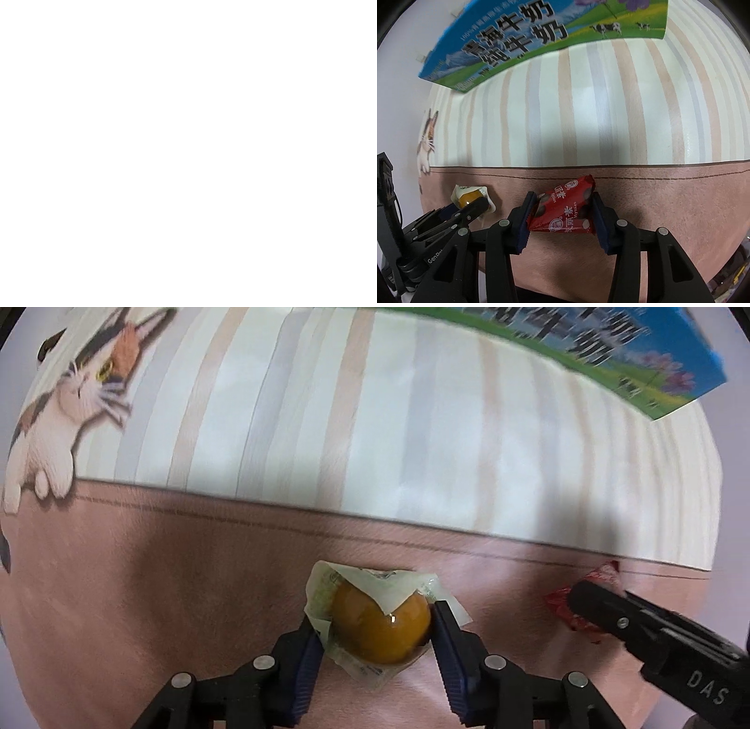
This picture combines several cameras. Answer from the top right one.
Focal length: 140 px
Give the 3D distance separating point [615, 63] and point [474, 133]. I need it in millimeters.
237 millimeters
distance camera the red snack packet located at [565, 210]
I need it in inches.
4.1 inches
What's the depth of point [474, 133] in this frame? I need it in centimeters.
21.1 centimeters
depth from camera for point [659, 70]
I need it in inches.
4.6 inches
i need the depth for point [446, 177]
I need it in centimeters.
25.2 centimeters
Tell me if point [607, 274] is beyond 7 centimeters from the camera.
Yes
